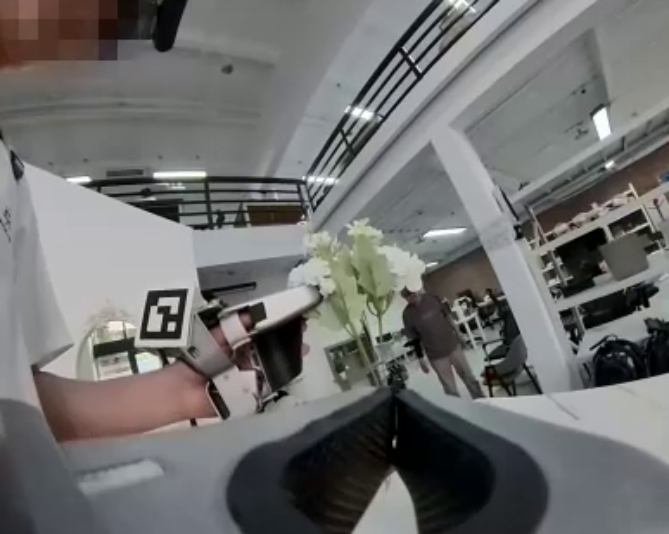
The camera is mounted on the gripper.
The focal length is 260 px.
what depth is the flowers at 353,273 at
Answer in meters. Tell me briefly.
Around 0.27 metres.

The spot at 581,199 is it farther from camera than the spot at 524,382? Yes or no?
Yes.

